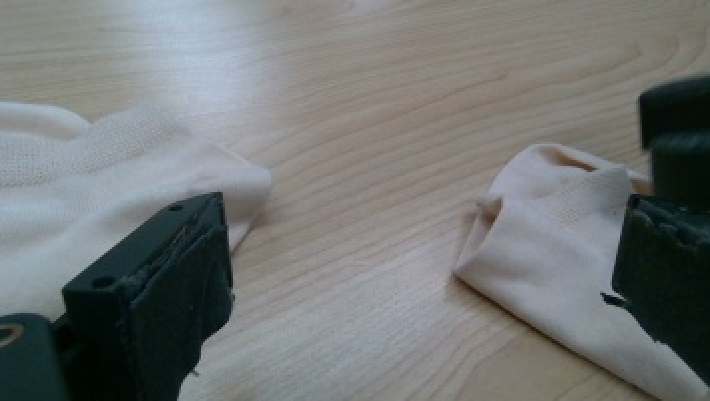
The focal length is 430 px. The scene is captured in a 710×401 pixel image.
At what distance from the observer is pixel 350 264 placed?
0.148 meters

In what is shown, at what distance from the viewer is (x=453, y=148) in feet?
0.645

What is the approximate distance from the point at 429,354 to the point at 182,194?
9.1 cm

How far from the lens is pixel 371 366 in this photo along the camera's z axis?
0.126 metres

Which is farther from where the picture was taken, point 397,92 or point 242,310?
point 397,92

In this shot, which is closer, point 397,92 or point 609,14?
point 397,92

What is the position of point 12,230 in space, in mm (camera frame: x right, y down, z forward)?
(-96, 9, 126)

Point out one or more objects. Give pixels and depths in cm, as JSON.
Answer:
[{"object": "larger sock", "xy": [46, 196], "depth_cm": 13.5}, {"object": "smaller folded sock", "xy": [565, 256], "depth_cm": 14.2}]

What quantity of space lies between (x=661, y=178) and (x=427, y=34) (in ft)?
0.595

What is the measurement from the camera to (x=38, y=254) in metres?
0.123

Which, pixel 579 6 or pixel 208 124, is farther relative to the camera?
pixel 579 6

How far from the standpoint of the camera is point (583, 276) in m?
0.140

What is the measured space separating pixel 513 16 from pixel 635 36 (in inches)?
3.98

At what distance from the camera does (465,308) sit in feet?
0.470

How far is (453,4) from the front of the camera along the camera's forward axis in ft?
0.971

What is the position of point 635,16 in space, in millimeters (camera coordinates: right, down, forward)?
(229, -150, 340)

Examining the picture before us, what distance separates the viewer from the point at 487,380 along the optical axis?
0.128m
